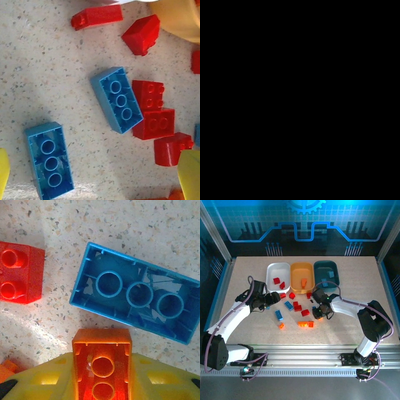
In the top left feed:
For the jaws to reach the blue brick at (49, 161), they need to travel 1.6 inches left, 3.2 inches down and 2.8 inches forward.
